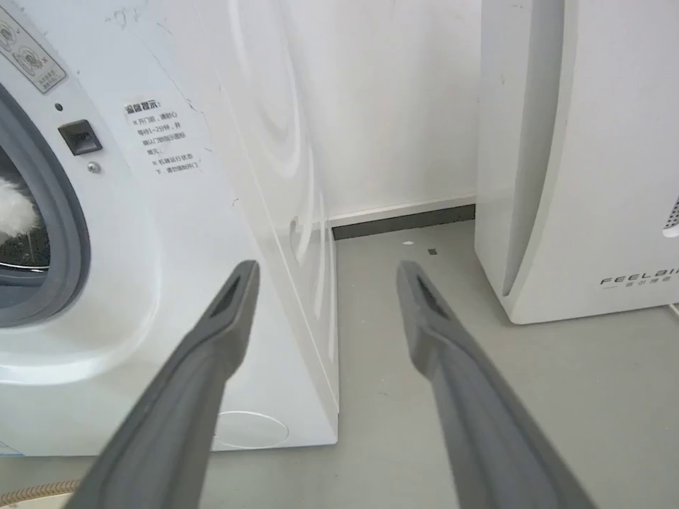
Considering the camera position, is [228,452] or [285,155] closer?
[285,155]

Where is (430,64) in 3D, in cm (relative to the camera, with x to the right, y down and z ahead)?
(17.3, -36.3, 66.3)

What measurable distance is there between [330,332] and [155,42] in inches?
18.43

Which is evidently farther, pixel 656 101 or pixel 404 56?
pixel 404 56

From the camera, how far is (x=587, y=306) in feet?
1.887

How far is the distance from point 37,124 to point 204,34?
0.135 metres

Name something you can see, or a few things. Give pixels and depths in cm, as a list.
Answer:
- gasket (61, 234): 28.0 cm

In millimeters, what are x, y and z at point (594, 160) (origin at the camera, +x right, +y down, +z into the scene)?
(289, -107, 400)

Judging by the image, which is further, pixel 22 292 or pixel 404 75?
pixel 404 75

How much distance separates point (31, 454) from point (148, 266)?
530mm

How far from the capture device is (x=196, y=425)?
6.4 cm

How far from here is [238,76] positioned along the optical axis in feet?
0.952

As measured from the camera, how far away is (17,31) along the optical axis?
191mm

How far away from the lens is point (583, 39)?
0.325 meters

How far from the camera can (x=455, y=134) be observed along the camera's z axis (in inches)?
29.40

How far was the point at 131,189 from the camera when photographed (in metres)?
0.257

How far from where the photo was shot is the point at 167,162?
0.226 meters

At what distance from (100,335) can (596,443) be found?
2.075ft
